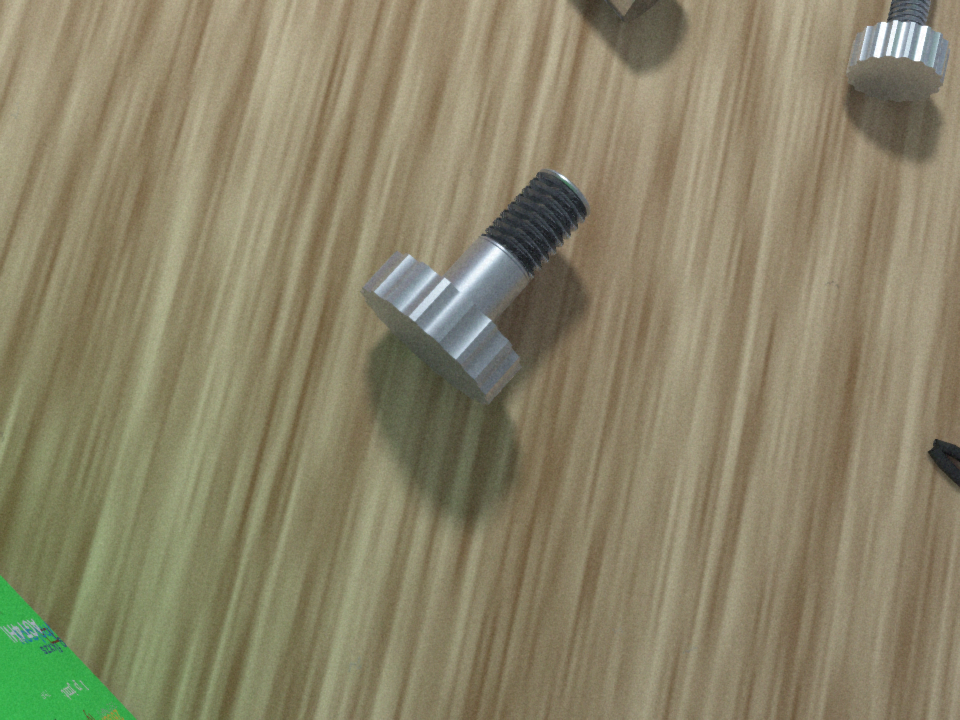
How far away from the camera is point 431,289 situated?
274mm

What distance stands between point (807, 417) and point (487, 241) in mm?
115

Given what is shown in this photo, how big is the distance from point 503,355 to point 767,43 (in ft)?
0.485

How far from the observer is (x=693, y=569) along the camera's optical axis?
315mm

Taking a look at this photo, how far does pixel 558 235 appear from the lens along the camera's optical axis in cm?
29.7

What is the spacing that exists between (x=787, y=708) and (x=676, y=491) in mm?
71

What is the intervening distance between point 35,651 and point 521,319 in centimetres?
16.2

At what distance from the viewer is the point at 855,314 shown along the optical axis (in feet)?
1.089

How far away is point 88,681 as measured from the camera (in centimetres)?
28.8

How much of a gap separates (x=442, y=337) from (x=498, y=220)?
45mm

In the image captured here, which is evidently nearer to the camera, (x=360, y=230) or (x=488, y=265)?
(x=488, y=265)

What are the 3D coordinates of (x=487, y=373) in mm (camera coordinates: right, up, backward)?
(2, -4, -280)

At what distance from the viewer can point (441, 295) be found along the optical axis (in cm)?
27.4

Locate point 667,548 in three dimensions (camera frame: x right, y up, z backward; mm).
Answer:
(56, -56, -316)

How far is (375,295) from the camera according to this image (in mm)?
283

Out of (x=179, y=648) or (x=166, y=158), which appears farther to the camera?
(x=166, y=158)

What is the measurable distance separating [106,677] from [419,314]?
0.450 feet

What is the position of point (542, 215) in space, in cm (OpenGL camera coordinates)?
(1.7, 4.0, -29.4)

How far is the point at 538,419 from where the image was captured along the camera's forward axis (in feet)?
1.045

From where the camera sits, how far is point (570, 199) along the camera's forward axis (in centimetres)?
29.7
